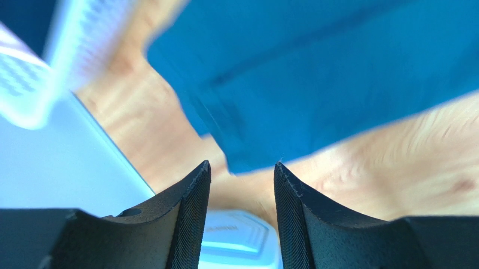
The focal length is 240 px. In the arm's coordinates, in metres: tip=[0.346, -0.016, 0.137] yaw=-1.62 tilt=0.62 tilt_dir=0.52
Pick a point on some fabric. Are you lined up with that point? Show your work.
Fabric: at (335, 65)
Spot straight below the gripper: (285, 116)
Error right in the picture ≈ 0.043 m
Error up in the picture ≈ 0.054 m
Picture right, in the arm's axes = (cos(yaw), sin(yaw)) = (cos(-1.62), sin(-1.62)) = (-0.049, -0.999)
Picture up, in the arm's axes = (-sin(yaw), cos(yaw)) = (0.999, -0.049)
Move = error right × picture right + error up × picture up = 0.043 × (-0.049, -0.999) + 0.054 × (0.999, -0.049) = (0.052, -0.046) m
Target = tip + move = (0.346, -0.016) + (0.052, -0.046) = (0.398, -0.062) m
Length of the move = √(0.052² + (-0.046)²) = 0.069 m
Lined up (within 0.02 m)? 0.069 ≥ 0.02, so no
